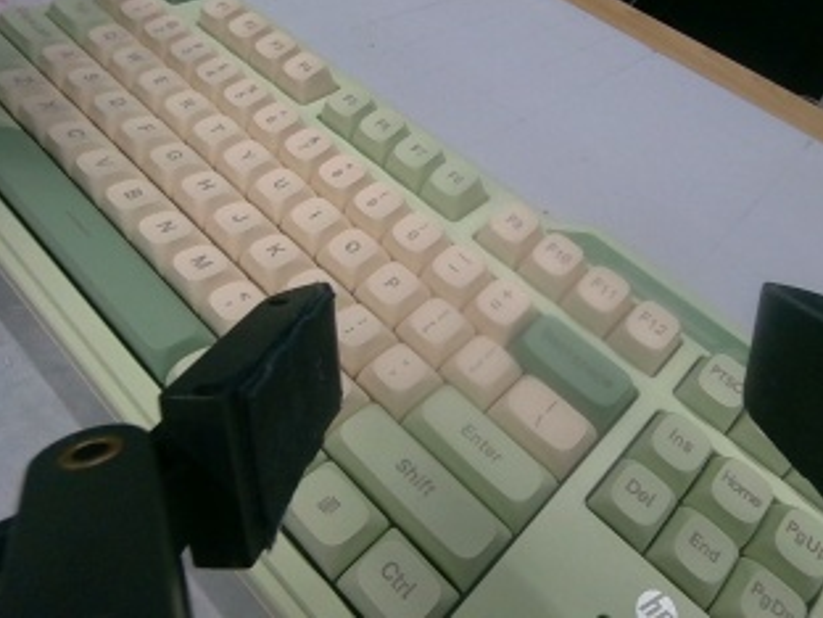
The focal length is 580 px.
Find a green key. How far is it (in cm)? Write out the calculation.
Location: (557, 357)
Endpoints: (525, 331), (622, 409)
Span in the image = √((622 - 525)² + (409 - 331)²) = 124 px
Actual span ≈ 3.5 cm
Depth = focal length · actual span / span in the image = 580 · 3.5 / 124 = 16.4 cm
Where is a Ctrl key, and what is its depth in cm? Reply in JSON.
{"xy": [391, 584], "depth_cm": 12.5}
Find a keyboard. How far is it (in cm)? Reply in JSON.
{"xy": [549, 479], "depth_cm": 15.0}
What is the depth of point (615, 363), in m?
0.18
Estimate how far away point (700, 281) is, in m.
0.25
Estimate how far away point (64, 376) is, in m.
0.17
